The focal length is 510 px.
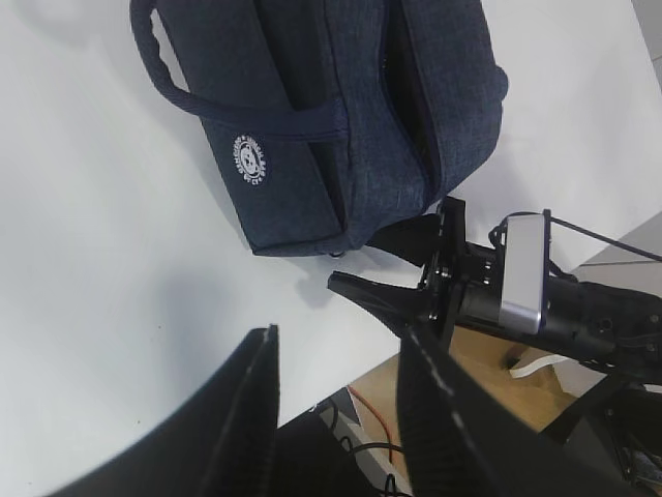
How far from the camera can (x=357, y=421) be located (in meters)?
1.200

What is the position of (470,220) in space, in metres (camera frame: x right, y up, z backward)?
(0.137, 0.011, -0.502)

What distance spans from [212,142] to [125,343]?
0.488 ft

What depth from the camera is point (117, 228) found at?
1.143 ft

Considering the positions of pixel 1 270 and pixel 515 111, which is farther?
pixel 515 111

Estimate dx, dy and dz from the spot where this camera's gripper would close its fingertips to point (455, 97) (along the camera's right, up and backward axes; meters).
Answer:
(0.058, 0.101, -0.131)

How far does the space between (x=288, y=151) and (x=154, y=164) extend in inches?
5.14

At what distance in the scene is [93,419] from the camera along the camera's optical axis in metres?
0.336

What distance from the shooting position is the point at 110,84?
0.352m

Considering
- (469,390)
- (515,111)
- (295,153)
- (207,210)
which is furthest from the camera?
(515,111)

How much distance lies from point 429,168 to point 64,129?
24.0 cm

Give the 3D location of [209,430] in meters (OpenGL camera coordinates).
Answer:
(-0.018, -0.029, -0.076)

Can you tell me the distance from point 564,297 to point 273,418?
0.243m

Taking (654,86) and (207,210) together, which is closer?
(207,210)

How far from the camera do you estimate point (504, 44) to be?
1.772 ft

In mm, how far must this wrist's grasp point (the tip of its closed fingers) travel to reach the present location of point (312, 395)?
309

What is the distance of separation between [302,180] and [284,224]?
0.142 feet

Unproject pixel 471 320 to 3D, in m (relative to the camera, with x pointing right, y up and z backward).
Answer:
(0.083, -0.053, -0.302)

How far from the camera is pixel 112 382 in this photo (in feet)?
1.124

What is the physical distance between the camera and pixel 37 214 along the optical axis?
1.074ft

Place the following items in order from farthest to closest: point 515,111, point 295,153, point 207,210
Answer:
point 515,111
point 207,210
point 295,153

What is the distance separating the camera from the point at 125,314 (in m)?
0.348

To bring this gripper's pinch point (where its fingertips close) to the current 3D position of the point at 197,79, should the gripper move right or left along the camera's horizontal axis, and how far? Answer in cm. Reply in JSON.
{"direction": "left", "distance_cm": 8.8}

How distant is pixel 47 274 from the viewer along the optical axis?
32.8cm

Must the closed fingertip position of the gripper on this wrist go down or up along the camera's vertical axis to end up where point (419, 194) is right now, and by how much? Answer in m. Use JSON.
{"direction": "up", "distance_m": 0.055}

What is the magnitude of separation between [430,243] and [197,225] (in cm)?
16.9
